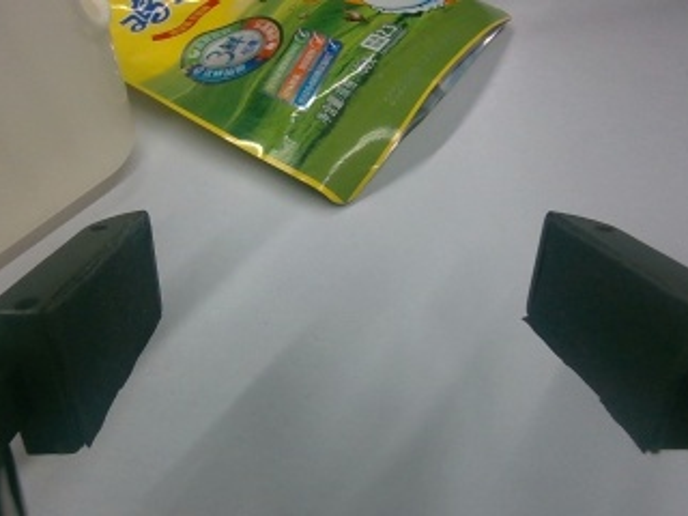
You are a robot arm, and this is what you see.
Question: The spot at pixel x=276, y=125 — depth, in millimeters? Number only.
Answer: 162

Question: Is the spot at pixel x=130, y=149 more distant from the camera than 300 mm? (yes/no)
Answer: No.

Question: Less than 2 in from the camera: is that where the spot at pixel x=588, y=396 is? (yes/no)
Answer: No.

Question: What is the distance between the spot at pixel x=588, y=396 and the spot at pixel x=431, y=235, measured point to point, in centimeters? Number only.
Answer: 6.4

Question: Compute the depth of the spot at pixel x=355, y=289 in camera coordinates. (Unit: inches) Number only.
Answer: 5.6

